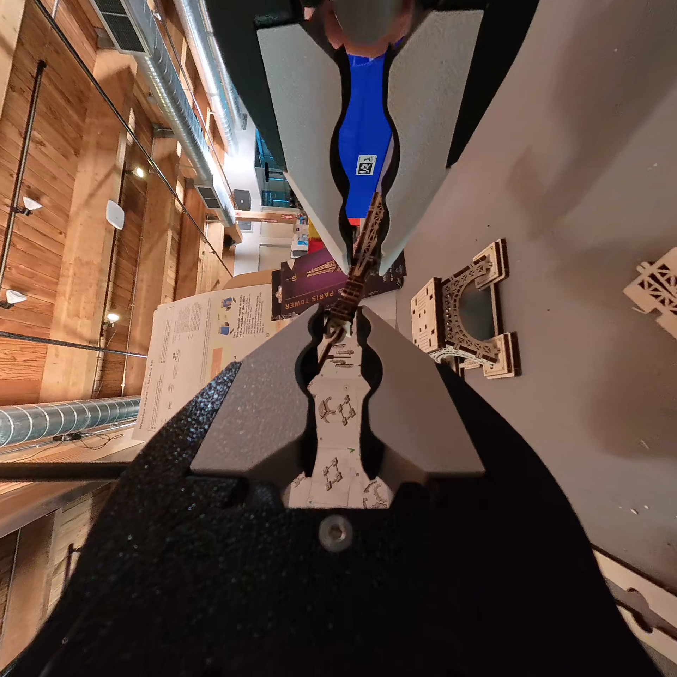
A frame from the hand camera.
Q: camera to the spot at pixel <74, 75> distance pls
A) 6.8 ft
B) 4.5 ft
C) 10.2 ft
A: C
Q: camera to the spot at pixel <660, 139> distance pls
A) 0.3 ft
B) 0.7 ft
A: A
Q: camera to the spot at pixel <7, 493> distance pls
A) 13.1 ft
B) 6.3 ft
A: B
